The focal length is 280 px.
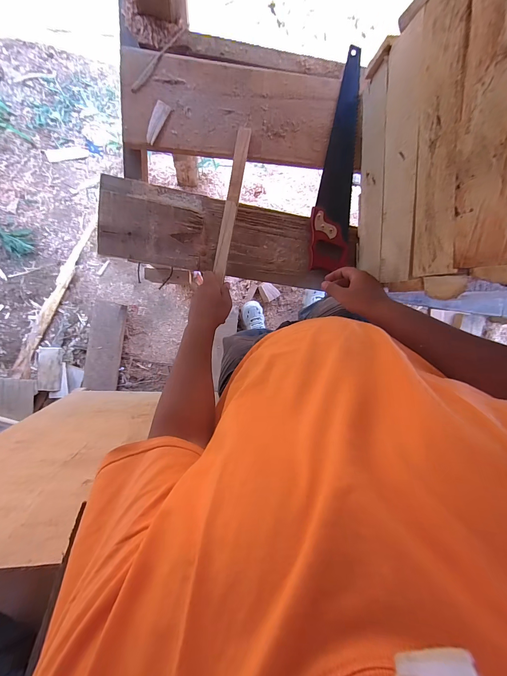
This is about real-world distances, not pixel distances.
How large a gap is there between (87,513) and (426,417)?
0.328 m

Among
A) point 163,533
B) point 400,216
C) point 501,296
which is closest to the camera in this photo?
point 163,533

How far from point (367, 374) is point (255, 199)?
129.0 cm

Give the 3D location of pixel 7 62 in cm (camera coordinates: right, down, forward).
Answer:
(-126.9, -142.3, 146.4)

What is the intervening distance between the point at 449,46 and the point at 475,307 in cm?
54.3

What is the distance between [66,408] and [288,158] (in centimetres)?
98.4

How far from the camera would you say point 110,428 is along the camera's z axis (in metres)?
0.789

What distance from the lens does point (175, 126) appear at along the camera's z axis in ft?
1.880

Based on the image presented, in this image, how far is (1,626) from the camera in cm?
34.0

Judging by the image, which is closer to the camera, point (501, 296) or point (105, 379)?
point (501, 296)

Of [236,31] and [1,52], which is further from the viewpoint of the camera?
[236,31]

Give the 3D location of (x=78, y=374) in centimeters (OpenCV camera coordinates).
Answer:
(-76.2, 15.7, 123.4)

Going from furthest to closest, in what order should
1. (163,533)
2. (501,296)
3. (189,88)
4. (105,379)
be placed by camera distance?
1. (105,379)
2. (501,296)
3. (189,88)
4. (163,533)

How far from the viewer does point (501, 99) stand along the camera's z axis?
12.08 inches

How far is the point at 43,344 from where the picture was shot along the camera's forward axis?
1207 mm

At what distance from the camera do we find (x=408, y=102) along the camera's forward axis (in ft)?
1.544

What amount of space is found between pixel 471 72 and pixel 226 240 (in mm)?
420

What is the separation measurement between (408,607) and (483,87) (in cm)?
49.3

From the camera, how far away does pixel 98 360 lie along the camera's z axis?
3.808ft

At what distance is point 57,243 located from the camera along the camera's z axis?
129.7cm

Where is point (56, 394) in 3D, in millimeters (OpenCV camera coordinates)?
(-849, 242, 1223)

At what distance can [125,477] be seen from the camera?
316 mm
